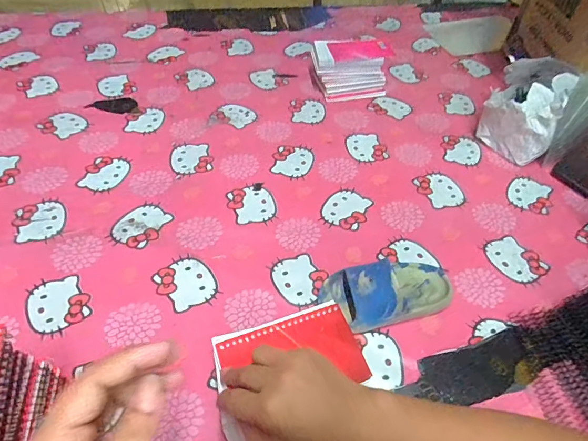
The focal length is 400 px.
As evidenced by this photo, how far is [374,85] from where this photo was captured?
84.4cm

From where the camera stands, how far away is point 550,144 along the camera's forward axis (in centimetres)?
68.9

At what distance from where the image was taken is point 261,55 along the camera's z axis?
95.0cm

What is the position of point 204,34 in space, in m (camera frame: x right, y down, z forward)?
(-0.222, -0.461, 0.996)

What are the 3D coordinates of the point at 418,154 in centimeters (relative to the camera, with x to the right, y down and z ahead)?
(22.9, -12.0, 73.7)

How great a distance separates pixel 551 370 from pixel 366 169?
15.51 inches

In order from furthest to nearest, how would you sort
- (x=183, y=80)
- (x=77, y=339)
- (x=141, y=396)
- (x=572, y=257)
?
(x=183, y=80)
(x=572, y=257)
(x=77, y=339)
(x=141, y=396)

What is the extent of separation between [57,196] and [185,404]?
1.331 feet

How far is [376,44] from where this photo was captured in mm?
852

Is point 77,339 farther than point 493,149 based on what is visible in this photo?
No

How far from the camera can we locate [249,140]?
74.5 centimetres

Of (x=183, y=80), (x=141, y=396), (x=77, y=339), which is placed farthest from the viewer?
(x=183, y=80)

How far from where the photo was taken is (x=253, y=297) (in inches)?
21.11

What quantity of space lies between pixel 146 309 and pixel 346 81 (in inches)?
23.13

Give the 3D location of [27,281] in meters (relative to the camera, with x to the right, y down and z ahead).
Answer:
(-0.360, 0.082, 0.541)

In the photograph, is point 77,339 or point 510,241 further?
point 510,241

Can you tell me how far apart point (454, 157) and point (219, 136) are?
0.436 metres

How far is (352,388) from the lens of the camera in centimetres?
30.7

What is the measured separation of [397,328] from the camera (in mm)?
510

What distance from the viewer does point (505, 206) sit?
660 millimetres

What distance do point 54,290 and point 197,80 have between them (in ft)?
1.734

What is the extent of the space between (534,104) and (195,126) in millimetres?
597

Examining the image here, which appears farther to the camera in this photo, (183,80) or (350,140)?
(183,80)
